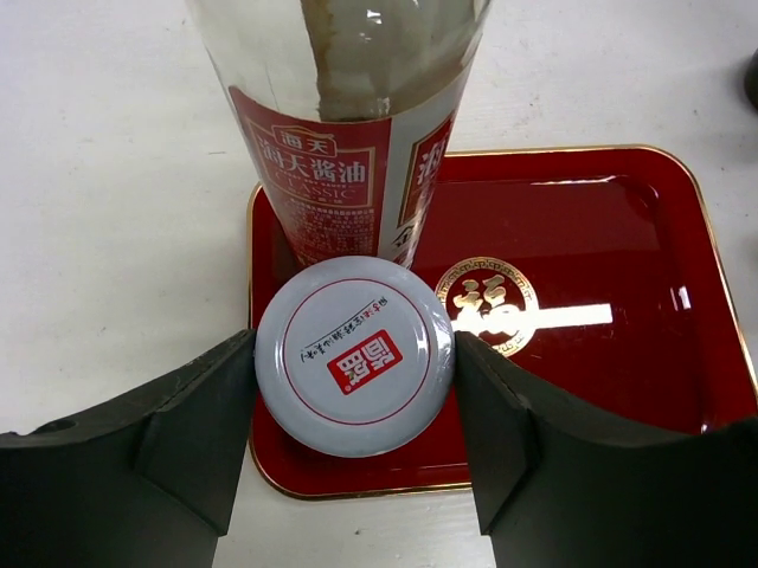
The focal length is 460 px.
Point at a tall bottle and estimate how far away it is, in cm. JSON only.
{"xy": [344, 89], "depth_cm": 8.8}
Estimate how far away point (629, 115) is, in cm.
28.1
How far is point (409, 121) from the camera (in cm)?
9.9
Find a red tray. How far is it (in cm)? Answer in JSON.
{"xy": [588, 241], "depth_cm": 25.4}
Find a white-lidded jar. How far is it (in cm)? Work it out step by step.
Pixel: (353, 342)
Endpoints: (354, 257), (354, 457)
Size in the image = 457 - 257 = 200 px
Actual size ≈ 6.0 cm
Depth = focal length × actual size / size in the image = 460 × 6.0 / 200 = 13.8 cm
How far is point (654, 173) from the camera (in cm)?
25.6
